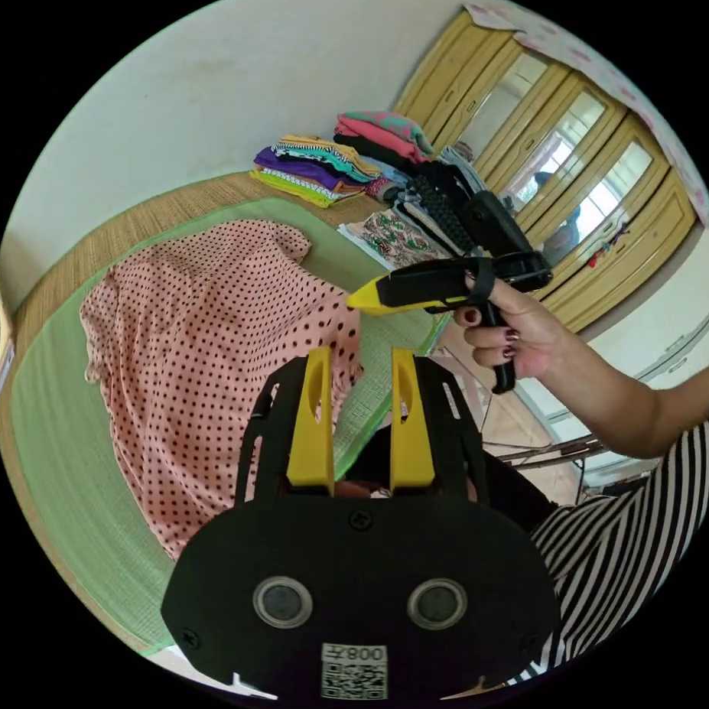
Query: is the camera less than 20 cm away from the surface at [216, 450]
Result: nope
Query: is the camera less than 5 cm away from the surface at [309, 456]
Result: nope
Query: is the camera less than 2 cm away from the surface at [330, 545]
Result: nope
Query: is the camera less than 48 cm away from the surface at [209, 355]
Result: yep
